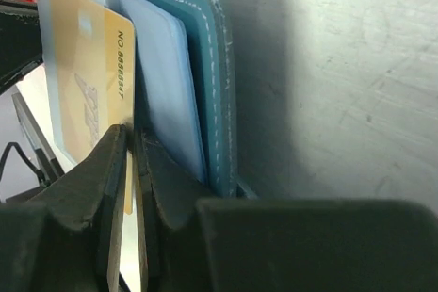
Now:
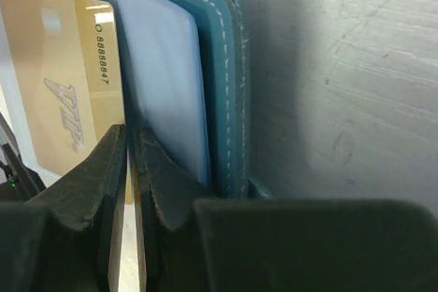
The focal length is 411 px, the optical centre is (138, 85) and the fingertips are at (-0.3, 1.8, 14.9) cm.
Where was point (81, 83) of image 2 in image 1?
[102, 85]
